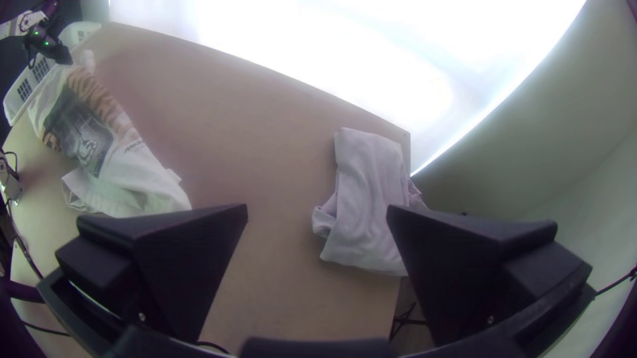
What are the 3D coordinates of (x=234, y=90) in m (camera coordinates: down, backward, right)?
(-0.147, -0.506, -0.202)

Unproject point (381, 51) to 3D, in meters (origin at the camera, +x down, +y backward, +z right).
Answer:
(-0.317, -0.650, 0.195)

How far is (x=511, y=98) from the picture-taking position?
0.580 meters

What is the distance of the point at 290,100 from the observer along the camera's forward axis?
0.544 m

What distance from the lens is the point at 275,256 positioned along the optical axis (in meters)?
0.348

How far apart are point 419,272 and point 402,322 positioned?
4.294 ft

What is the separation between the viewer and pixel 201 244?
0.065 meters

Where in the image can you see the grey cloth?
[369, 199]

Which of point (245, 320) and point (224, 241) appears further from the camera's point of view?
point (245, 320)

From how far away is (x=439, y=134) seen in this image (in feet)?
2.755

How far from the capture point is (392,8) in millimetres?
530

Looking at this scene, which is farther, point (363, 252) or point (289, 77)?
point (289, 77)

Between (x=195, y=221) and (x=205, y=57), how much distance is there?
618 millimetres

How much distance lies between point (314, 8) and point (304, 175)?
1.660ft

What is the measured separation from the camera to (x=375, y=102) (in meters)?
0.809

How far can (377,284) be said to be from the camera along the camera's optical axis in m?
0.370

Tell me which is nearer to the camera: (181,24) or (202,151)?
(202,151)

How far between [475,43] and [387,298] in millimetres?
717
